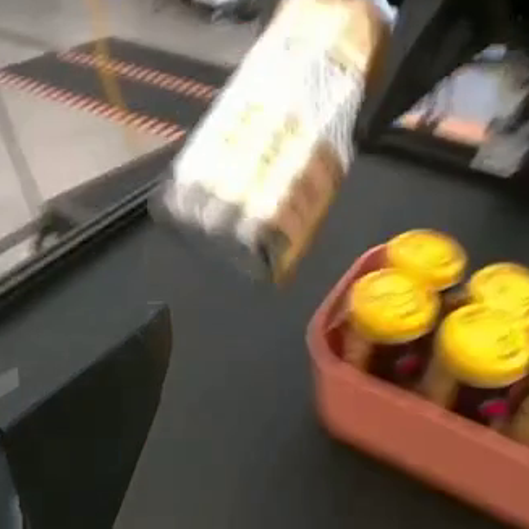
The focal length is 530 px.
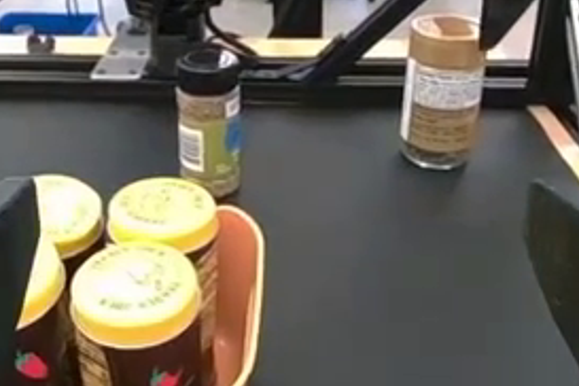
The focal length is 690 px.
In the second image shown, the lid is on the left.
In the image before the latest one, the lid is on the right.
